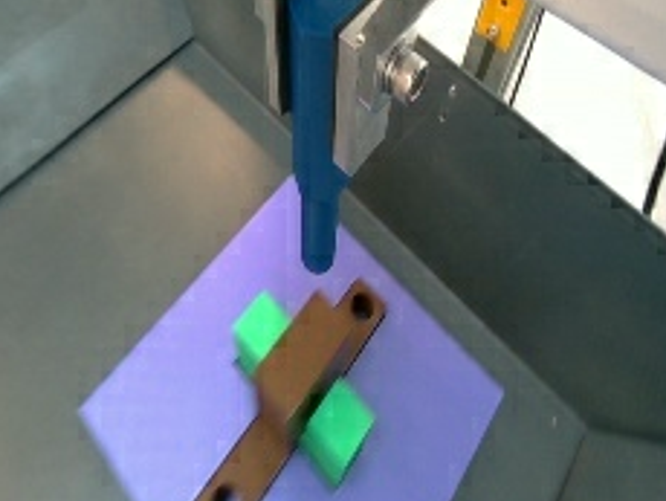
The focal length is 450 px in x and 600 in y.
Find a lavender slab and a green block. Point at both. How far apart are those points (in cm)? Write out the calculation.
Lavender slab: at (172, 409), depth ~ 33.7 cm
Green block: at (334, 435), depth ~ 28.0 cm
Offset across the image ~ 11.7 cm
Depth offset = 33.7 - 28.0 = 5.7 cm
Straight-line distance = sqrt(offset across the image**2 + depth offset**2) = sqrt(11.7**2 + 5.7**2) = 13.0 cm
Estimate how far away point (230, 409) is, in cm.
33.8
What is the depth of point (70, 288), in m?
0.434
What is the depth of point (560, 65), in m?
0.585
